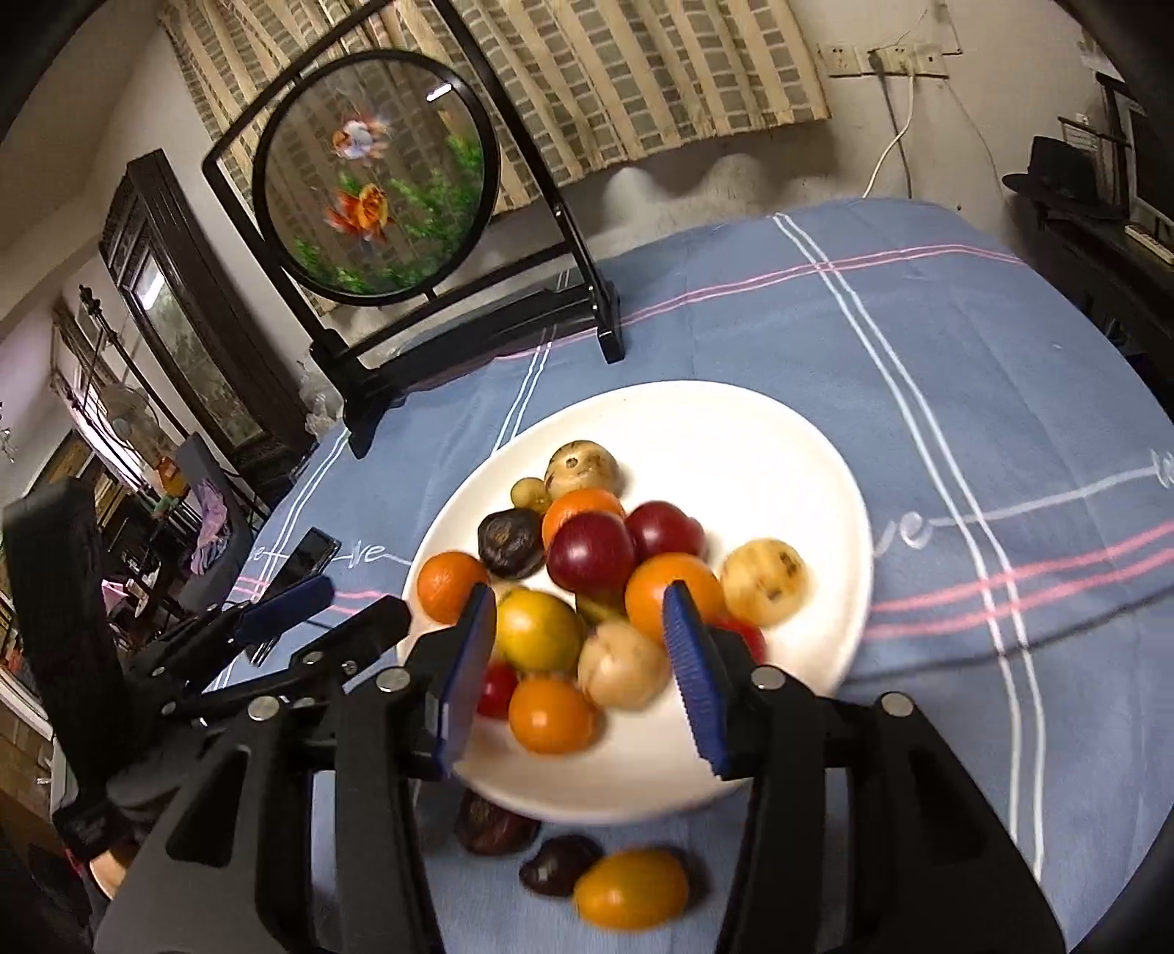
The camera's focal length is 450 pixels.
The way the black stand located at <588, 303> must go, vertically in the frame, to land at the white plate located at <735, 459> is down.
For the red fruit located at <593, 551> versus the black stand located at <588, 303> in the camera frame, the vertical direction is down.
toward the black stand located at <588, 303>, the camera-relative depth direction for the white plate located at <735, 459>: farther
the black stand located at <588, 303> is the destination; in depth from the camera, the red fruit located at <593, 551> goes farther
